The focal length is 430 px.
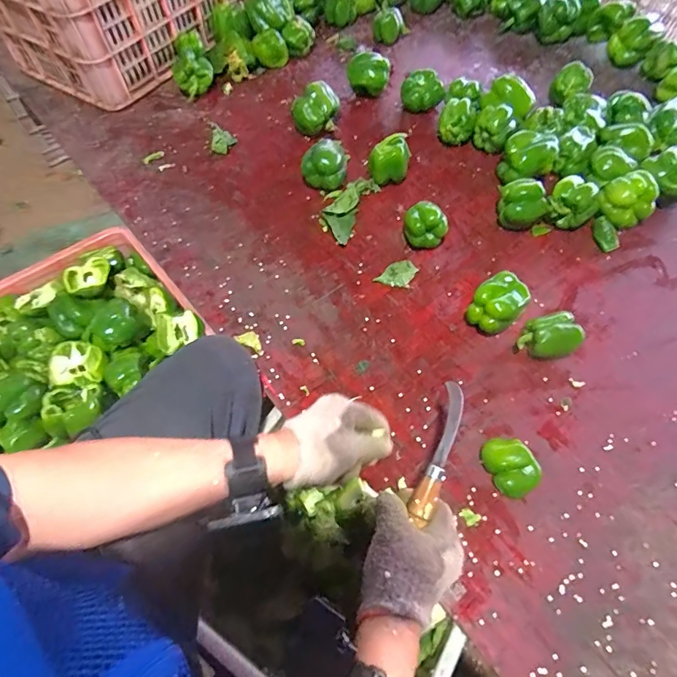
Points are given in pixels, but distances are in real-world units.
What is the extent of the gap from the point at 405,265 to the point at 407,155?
207 millimetres

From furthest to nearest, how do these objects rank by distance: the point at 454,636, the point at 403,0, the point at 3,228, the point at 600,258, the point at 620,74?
the point at 3,228 > the point at 403,0 > the point at 620,74 > the point at 600,258 > the point at 454,636

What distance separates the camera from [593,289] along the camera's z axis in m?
0.642

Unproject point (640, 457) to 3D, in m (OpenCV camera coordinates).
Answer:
(0.362, 0.143, 0.513)

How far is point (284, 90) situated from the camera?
2.980ft

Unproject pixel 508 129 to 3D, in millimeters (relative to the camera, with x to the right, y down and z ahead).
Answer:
(299, -368, 755)

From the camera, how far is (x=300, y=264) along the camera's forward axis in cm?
68.1

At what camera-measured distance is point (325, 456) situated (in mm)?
404

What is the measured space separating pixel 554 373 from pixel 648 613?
271mm

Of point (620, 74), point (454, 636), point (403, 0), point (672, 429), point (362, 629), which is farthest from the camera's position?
point (403, 0)

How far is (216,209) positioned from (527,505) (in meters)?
0.645

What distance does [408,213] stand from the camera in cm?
67.0

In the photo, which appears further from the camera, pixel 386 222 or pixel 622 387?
pixel 386 222

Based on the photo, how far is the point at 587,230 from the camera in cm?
69.5

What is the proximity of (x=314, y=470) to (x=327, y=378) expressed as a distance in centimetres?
19.5

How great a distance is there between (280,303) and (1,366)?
48.6cm

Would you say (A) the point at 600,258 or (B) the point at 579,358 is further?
(A) the point at 600,258

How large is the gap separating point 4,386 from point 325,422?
519mm

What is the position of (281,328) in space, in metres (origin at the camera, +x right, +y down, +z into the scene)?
(-0.082, -0.014, 0.622)

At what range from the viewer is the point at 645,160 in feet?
2.258

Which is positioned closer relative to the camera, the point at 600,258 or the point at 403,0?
the point at 600,258

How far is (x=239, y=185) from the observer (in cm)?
77.5

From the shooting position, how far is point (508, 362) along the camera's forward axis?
586 mm
